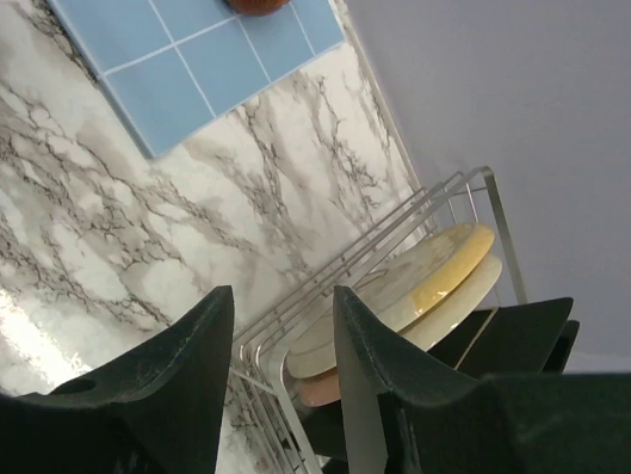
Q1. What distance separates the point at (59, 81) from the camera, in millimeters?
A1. 331

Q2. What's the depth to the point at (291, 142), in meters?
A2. 0.493

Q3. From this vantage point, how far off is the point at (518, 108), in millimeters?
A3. 530

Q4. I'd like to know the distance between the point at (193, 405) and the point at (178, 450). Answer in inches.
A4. 0.5

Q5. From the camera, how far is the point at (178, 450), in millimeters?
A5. 84

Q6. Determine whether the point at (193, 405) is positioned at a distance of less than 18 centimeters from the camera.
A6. yes

